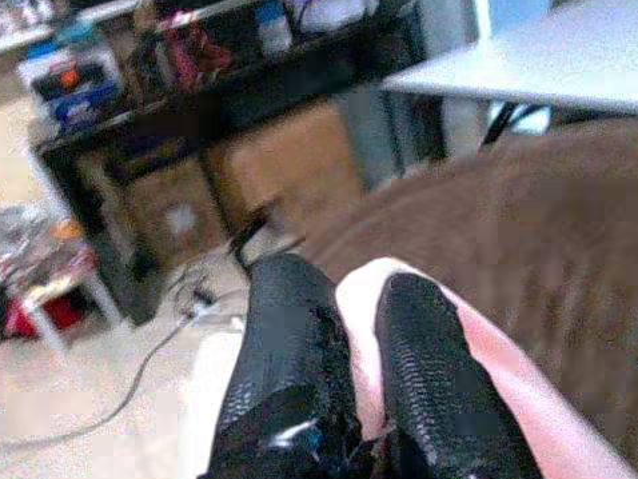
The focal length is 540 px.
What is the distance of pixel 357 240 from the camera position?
636 mm

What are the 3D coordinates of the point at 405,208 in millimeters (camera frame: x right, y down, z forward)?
(98, -35, 622)

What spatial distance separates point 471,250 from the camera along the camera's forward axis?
0.574 metres

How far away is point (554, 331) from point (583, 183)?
0.461 feet

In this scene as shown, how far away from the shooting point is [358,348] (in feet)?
0.251

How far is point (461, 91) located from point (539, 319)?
0.410 m

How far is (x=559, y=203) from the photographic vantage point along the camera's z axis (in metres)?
0.518

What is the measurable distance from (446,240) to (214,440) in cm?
54.8

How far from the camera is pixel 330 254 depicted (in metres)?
0.646

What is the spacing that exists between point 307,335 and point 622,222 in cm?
47.9

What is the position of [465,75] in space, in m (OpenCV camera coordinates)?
(0.229, -0.258, 0.853)

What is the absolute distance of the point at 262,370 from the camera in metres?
0.065

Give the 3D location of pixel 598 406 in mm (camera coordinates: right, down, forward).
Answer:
(244, 146, 477)

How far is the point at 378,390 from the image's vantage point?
72 millimetres

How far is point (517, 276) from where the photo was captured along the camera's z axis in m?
0.541

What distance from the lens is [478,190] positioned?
58.3 cm

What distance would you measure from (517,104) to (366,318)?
0.689 meters

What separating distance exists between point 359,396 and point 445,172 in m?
0.580
